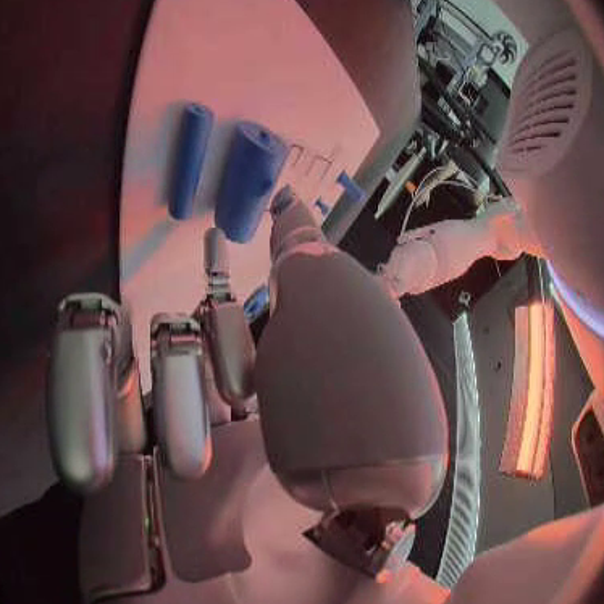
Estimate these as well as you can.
**Identify the one closer to the camera: the point at (109, 147) or the point at (133, 233).**
Out of the point at (109, 147) and the point at (133, 233), closest to the camera is the point at (109, 147).

**What is the distance between the camera and the point at (192, 286)? Measure in meters. No need to be exact.**
The z-distance from the camera to the point at (192, 286) is 0.19 m.

**how far the point at (168, 110) from the point at (133, 233)
Measure in meters. No need to be exact.**
The distance from the point at (168, 110) to the point at (133, 233) is 0.06 m.

**Range to the point at (168, 110)? Measure in meters. No need to be exact.**
Seen from the camera, the point at (168, 110) lies at a depth of 0.07 m.

**Which has the larger depth value, the point at (432, 244) or the point at (139, 105)?**
Measured from the camera, the farther of the point at (432, 244) and the point at (139, 105) is the point at (432, 244).

